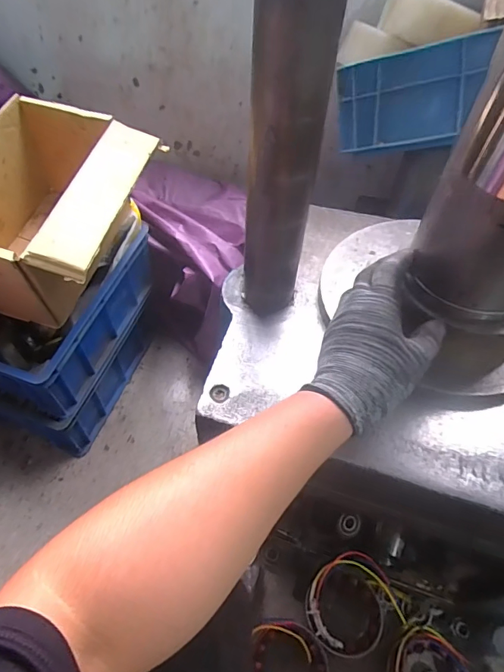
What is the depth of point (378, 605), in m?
0.651
